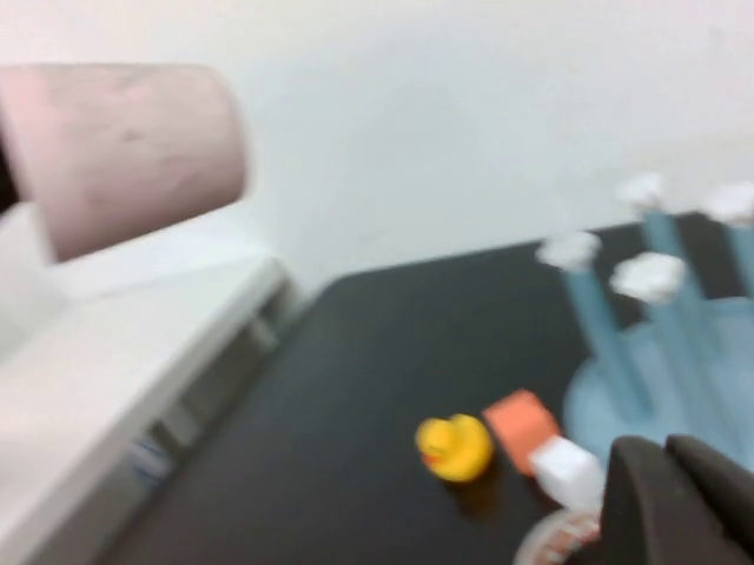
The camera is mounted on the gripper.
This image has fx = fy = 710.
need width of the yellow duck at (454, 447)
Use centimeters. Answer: About 5.1 centimeters across.
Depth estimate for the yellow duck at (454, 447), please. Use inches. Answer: Around 19.4 inches.
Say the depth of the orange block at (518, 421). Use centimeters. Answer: I'd estimate 46.9 centimeters.
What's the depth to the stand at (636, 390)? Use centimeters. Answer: About 45.5 centimeters.
